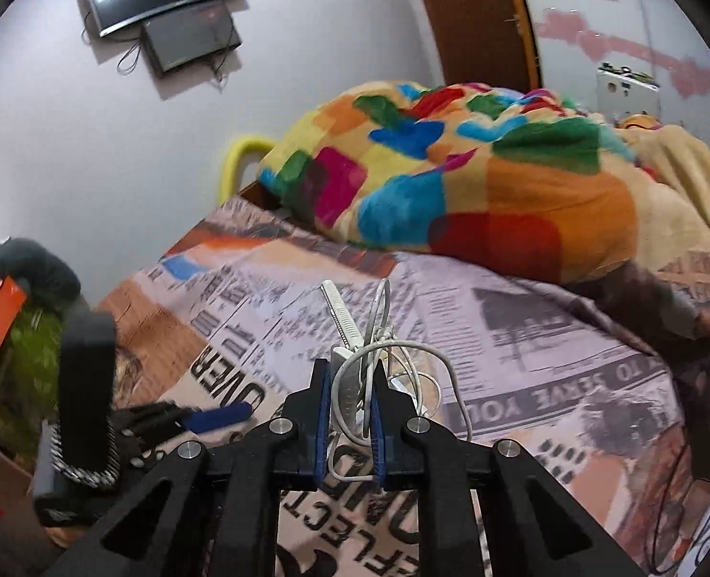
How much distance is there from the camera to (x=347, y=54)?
138.0cm

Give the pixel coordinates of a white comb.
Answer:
(340,314)

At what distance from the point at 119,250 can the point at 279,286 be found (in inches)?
39.27

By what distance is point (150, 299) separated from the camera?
40.1cm

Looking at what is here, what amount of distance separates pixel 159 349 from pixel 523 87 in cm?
273.9

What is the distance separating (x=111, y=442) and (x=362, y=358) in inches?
4.95

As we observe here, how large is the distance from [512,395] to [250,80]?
1479 millimetres

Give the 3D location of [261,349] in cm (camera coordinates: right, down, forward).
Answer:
(-9.5, 6.2, 28.7)

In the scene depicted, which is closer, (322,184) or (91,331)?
(91,331)

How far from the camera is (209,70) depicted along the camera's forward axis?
89.3 centimetres

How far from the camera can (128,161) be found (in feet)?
2.633

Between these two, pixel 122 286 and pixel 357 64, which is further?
pixel 357 64

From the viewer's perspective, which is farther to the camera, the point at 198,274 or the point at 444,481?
the point at 198,274

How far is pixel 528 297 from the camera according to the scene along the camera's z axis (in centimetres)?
25.0

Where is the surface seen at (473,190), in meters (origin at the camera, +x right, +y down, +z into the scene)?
(0.140, -0.115, 0.315)

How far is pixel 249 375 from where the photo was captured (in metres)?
0.266

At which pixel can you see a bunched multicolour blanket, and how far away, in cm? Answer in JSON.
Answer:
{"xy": [447, 180], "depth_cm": 33.1}

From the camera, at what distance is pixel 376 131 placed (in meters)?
0.562

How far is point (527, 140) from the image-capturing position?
0.295 metres
